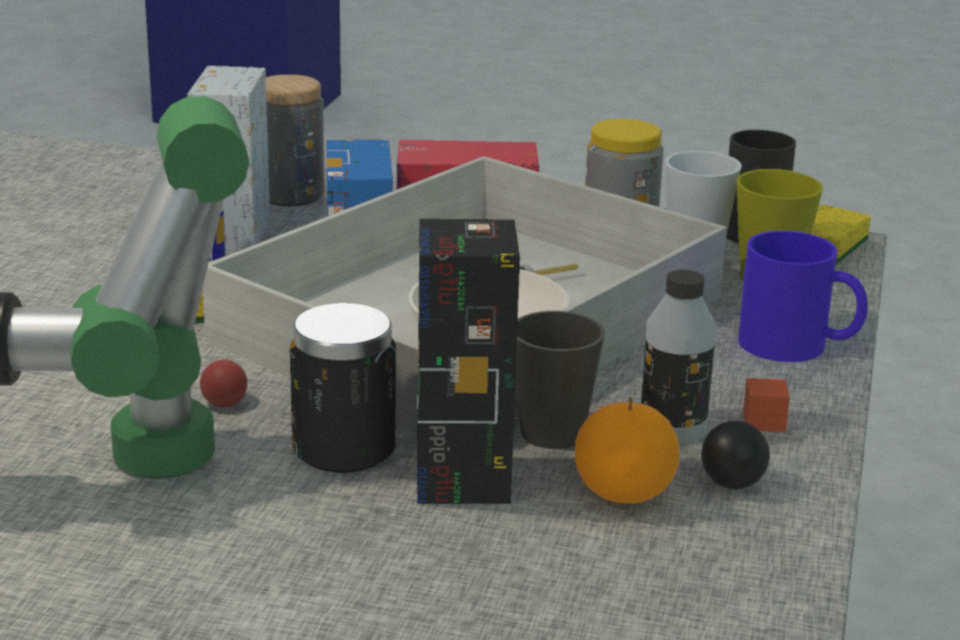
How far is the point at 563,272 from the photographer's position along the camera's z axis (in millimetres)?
1638

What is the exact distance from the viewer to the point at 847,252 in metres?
1.70

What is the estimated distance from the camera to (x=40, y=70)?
459.4cm

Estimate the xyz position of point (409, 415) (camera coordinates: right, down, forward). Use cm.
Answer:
(-5.8, 7.8, 133.8)

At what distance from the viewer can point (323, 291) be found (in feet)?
5.19

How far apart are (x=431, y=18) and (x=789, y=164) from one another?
11.964ft

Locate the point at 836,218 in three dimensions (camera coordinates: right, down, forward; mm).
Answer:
(377, -107, 1723)

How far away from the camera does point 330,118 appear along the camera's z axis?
426.8 cm

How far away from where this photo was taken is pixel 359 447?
1.26 m

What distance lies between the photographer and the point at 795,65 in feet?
15.86

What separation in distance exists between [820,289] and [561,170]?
8.276 ft

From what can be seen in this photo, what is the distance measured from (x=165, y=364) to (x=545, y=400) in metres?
0.30

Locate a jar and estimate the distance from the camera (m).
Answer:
(295, 140), 1.755 m

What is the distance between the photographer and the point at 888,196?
384.0 centimetres

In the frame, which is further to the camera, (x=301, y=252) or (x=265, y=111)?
(x=265, y=111)

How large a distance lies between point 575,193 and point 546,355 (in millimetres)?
425

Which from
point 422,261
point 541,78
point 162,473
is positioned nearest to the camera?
point 422,261

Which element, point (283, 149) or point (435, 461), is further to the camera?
point (283, 149)

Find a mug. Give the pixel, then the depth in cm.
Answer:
[792, 297], 144.5 cm
